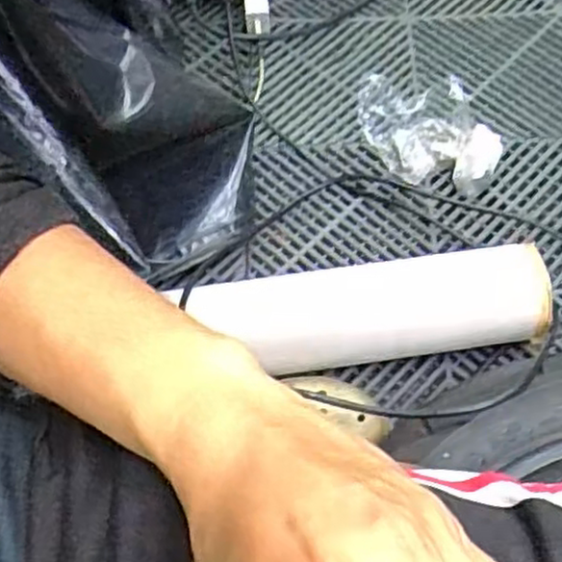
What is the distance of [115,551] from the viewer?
263 millimetres

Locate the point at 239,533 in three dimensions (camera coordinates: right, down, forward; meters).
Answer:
(-0.012, 0.072, 0.205)

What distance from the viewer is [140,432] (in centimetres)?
24.8

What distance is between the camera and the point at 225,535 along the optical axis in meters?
0.213

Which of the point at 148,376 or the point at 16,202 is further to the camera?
the point at 16,202

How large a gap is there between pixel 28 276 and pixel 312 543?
0.494ft

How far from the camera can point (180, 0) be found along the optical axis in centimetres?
85.1

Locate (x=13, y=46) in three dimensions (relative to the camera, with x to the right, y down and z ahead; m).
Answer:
(-0.203, -0.178, 0.579)

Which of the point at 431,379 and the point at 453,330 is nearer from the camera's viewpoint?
the point at 453,330

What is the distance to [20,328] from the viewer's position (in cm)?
27.1

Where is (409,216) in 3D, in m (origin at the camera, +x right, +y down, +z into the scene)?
(0.131, -0.066, 0.738)

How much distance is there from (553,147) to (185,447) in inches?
25.08

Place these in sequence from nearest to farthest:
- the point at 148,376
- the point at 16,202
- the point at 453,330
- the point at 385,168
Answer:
the point at 148,376 → the point at 16,202 → the point at 453,330 → the point at 385,168

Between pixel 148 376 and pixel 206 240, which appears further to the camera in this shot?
pixel 206 240

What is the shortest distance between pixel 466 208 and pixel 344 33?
265 mm

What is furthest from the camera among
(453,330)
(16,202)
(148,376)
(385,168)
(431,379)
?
(385,168)

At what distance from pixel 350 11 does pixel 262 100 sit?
6.11 inches

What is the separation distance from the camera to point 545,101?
2.559 ft

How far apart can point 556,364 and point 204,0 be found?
56.0 centimetres

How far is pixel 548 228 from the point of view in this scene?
0.716 m

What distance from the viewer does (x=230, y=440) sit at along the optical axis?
0.234 m

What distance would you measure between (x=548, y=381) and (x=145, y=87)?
395 millimetres

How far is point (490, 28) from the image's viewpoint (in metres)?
0.826
